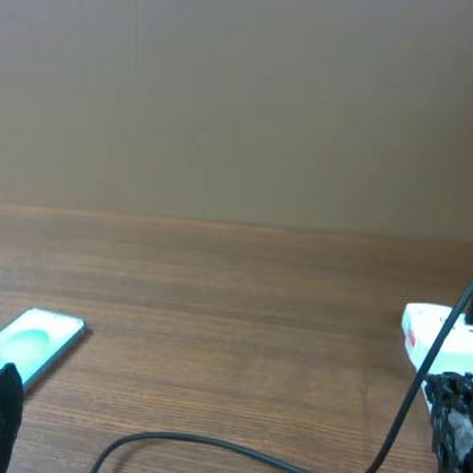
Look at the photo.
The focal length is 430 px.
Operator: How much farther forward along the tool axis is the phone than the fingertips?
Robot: 0.226 m along the approach axis.
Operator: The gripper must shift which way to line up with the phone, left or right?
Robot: From what I can see, left.
